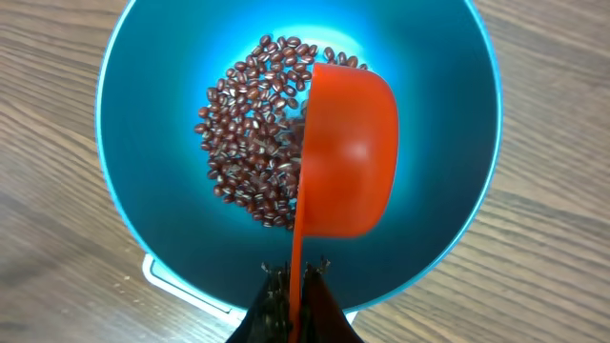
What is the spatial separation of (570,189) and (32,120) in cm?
40.8

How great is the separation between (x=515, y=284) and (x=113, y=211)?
305 mm

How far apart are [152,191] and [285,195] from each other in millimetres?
71

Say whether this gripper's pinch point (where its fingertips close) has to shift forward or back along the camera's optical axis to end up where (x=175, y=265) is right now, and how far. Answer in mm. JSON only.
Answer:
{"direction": "forward", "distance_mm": 40}

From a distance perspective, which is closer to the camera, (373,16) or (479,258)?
(373,16)

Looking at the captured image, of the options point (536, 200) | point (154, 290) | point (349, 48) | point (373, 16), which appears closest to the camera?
point (373, 16)

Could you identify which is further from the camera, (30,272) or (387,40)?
(30,272)

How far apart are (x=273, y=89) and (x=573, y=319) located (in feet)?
0.84

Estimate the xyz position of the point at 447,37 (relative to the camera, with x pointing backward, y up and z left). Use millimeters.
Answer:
(-131, 56, -62)

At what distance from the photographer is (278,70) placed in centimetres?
18.1

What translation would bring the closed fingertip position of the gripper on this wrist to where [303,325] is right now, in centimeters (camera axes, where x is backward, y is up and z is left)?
(2.6, 0.0, 0.0)

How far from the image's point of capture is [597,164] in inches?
8.21

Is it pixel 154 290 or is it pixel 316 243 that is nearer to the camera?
pixel 316 243

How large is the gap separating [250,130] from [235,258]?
7.4 centimetres

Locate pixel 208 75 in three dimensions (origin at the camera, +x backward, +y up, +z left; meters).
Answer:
(-0.181, 0.055, 0.055)

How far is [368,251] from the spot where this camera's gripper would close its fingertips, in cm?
7.0

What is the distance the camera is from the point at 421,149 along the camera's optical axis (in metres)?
0.17

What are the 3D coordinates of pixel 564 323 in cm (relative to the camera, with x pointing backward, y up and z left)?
(-21.4, -10.7, -18.3)

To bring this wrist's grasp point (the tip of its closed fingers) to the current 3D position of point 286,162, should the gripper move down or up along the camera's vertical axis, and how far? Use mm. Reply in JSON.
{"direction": "up", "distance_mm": 39}

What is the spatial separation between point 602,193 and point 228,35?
0.872 ft

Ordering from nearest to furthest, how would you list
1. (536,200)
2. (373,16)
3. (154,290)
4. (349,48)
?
(373,16) → (349,48) → (536,200) → (154,290)

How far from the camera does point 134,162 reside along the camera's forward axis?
147 millimetres

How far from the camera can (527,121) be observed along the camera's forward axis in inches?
8.35

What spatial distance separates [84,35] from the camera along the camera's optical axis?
0.794ft

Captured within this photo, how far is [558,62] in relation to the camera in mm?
209

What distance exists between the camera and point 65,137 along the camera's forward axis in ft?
0.81

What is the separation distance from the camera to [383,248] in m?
0.15
